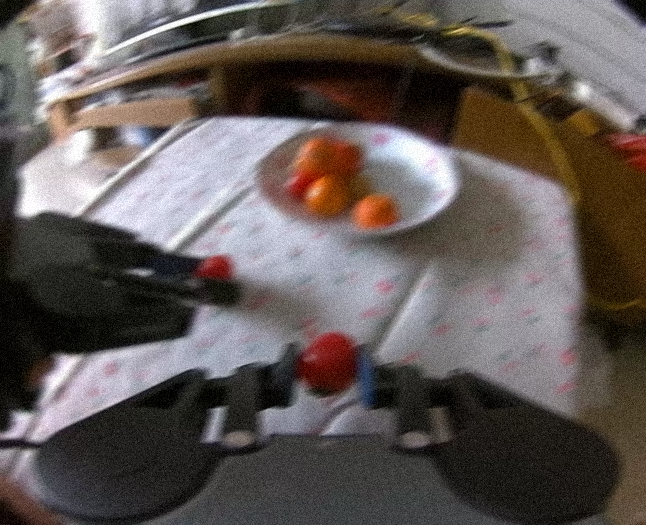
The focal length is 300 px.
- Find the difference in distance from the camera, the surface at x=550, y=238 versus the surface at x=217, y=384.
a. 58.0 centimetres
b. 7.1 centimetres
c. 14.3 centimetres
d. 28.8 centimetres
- c
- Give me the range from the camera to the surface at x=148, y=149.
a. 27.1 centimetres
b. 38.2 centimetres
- b
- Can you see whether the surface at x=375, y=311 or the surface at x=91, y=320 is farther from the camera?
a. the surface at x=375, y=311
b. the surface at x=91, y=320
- a
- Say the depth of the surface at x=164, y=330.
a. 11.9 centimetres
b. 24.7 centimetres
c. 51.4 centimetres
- a
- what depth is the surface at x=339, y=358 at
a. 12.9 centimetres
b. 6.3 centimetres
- a
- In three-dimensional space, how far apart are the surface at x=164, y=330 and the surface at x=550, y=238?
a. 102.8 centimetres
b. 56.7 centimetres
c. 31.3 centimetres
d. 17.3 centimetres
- c
